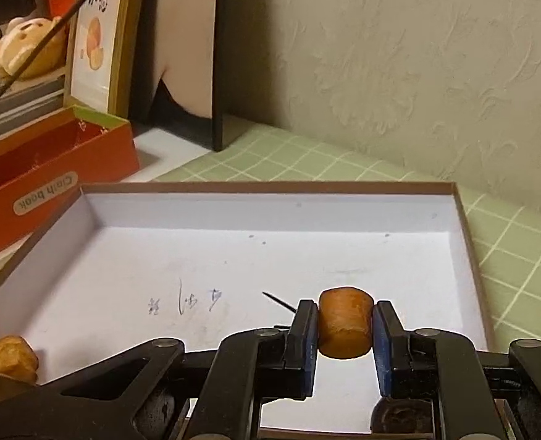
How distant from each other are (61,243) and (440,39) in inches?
15.07

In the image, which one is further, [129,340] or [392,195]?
[392,195]

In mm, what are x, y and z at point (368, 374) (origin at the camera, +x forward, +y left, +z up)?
(251, -54, -89)

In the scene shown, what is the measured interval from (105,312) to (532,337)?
0.963ft

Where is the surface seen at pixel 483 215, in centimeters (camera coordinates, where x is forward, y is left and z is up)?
(35.7, -17.7, 0.3)

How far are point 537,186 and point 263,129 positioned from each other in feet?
1.07

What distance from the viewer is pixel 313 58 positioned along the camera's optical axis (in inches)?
19.64

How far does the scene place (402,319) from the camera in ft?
0.92

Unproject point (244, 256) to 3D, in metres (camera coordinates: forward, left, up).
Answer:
(0.357, 0.020, -0.028)

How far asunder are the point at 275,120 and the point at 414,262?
32.8 centimetres

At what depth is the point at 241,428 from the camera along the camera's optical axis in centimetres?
6.5

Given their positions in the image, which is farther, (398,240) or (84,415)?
(398,240)

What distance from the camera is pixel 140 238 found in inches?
15.68

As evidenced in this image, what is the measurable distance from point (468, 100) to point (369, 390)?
0.909 ft

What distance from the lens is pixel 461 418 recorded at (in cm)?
6.2

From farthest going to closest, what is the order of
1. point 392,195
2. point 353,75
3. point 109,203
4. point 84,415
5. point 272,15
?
point 272,15 > point 353,75 > point 109,203 > point 392,195 > point 84,415

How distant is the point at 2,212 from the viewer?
407 mm

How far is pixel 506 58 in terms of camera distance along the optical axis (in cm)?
33.4

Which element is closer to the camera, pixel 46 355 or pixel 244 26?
pixel 46 355

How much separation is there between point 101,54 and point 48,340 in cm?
45.3

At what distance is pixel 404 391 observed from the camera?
0.294 feet

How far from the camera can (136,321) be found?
311 mm

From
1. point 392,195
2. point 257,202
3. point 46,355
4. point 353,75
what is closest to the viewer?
point 46,355
